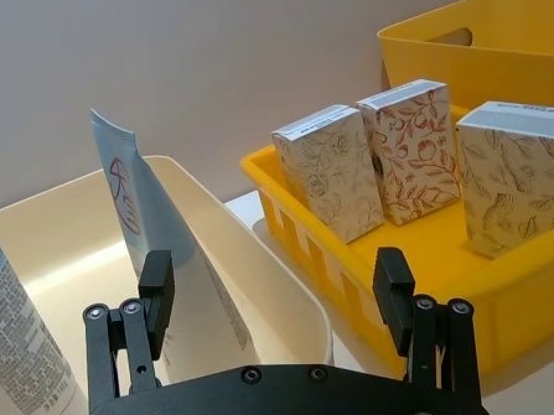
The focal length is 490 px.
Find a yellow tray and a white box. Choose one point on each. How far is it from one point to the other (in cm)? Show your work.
Yellow tray: pixel (529, 294), depth ≈ 23.5 cm
White box: pixel (324, 149), depth ≈ 35.5 cm
Difference across the image ≈ 11.3 cm
Depth difference = 35.5 - 23.5 = 12.0 cm
Straight-line distance = √(difference across the image² + depth difference²) = √(11.3² + 12.0²) = 16.5 cm
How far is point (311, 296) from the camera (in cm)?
22.6
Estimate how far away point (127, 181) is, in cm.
21.2
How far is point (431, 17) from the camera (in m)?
0.541
